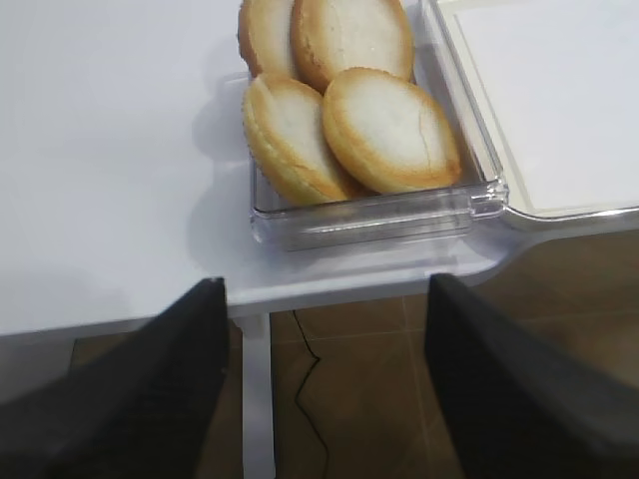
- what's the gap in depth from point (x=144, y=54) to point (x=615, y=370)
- 26.5 in
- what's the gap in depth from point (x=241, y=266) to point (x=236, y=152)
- 2.1 in
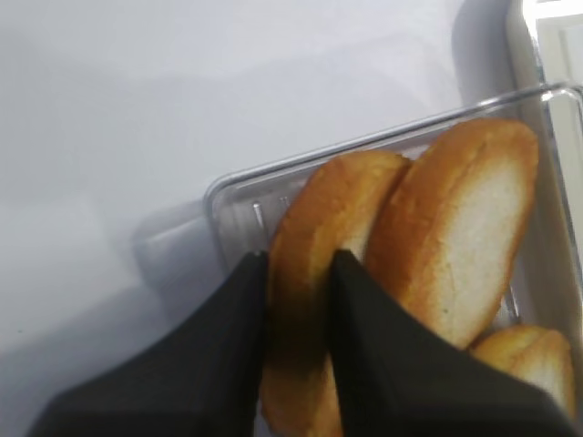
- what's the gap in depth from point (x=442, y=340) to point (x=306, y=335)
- 1.5 in
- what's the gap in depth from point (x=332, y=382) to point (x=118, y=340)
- 2.6 in
